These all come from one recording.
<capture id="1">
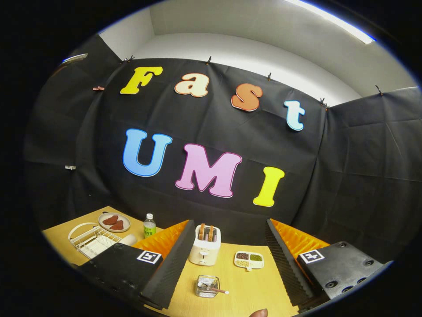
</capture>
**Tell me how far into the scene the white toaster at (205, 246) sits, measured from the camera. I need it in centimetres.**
45.6 centimetres

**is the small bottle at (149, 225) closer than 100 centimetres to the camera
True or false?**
true

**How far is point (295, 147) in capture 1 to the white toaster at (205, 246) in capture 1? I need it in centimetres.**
87.8 centimetres

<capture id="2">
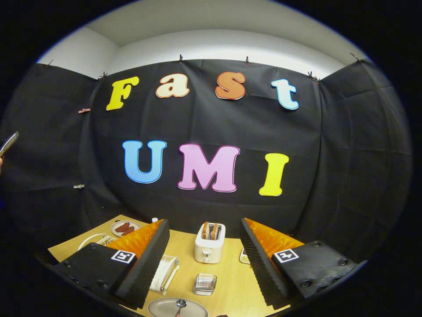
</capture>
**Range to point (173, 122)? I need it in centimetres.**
84.2 centimetres

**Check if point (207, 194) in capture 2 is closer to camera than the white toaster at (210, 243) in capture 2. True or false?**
false

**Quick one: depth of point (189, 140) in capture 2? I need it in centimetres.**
83.5 centimetres

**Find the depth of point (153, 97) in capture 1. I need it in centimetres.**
86.3 centimetres

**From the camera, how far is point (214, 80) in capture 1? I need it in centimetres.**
87.7 centimetres

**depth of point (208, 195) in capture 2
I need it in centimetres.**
82.6 centimetres

